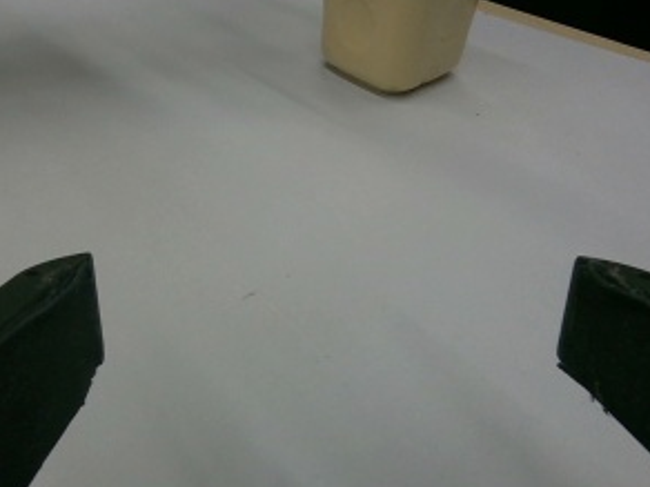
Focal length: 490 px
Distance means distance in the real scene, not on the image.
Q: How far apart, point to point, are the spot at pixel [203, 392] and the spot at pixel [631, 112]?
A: Approximately 0.327 m.
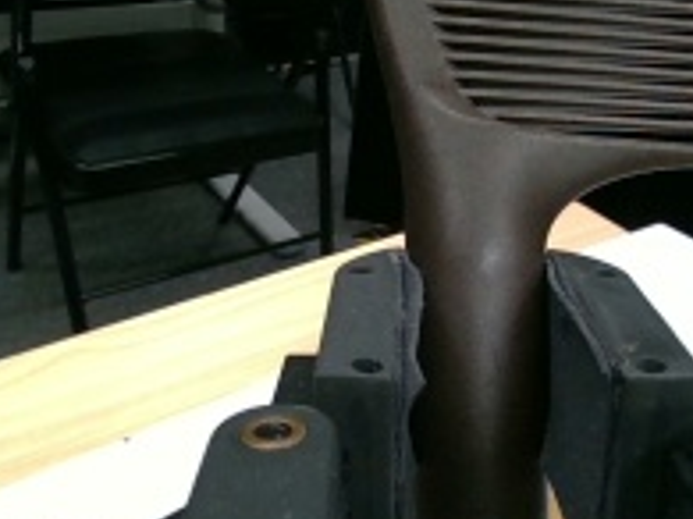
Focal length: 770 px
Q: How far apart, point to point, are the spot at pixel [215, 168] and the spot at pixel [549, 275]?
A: Approximately 1.036 m.
